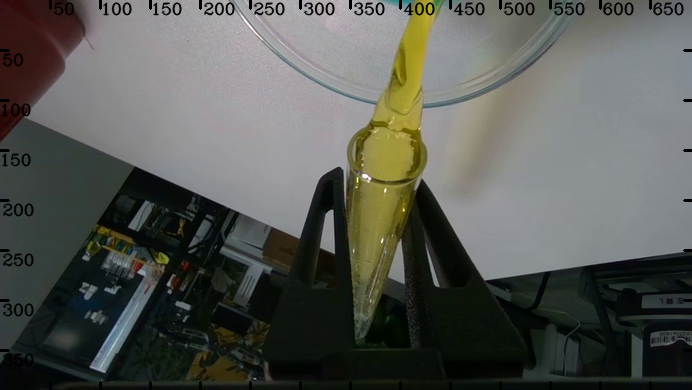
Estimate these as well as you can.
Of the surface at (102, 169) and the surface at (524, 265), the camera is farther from the surface at (102, 169).
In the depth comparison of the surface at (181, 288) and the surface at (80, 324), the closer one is the surface at (181, 288).
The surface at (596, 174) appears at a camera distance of seventeen centimetres.
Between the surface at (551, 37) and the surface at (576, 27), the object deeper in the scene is the surface at (576, 27).
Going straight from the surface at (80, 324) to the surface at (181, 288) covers one hundred eighty-four centimetres.
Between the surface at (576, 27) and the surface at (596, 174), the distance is eight centimetres.
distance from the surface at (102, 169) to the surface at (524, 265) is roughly eighty-one centimetres
